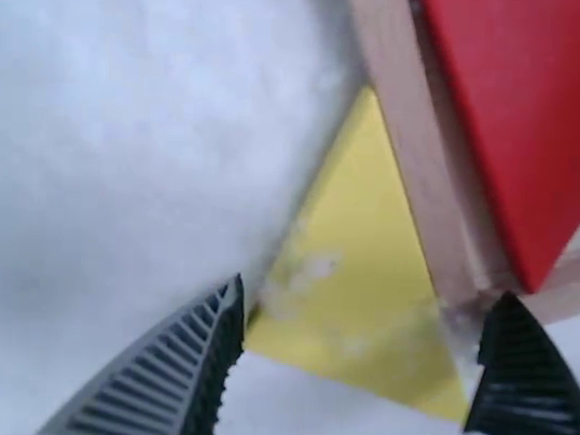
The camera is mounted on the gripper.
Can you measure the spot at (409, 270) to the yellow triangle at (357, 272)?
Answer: 1.4 cm
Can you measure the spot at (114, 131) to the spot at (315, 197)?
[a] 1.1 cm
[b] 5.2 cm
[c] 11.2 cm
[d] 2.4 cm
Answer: b
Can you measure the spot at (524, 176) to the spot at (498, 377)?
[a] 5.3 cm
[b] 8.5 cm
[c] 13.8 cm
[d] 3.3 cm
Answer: a
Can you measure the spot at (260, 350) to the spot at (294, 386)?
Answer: 2.0 cm
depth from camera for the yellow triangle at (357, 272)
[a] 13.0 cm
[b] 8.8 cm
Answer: a
